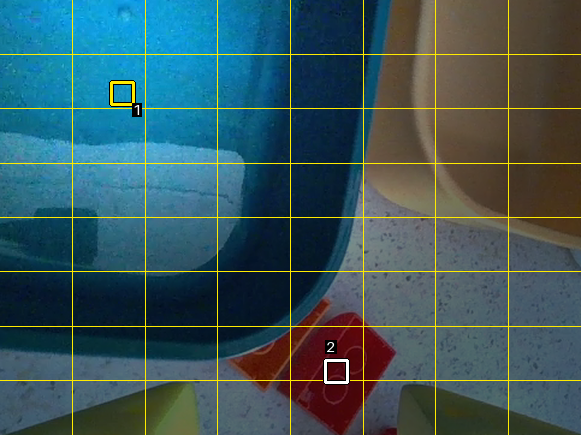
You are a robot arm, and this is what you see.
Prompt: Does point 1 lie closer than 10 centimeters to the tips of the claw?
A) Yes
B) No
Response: B

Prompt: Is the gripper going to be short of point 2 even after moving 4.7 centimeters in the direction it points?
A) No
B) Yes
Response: B

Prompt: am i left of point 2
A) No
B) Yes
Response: B

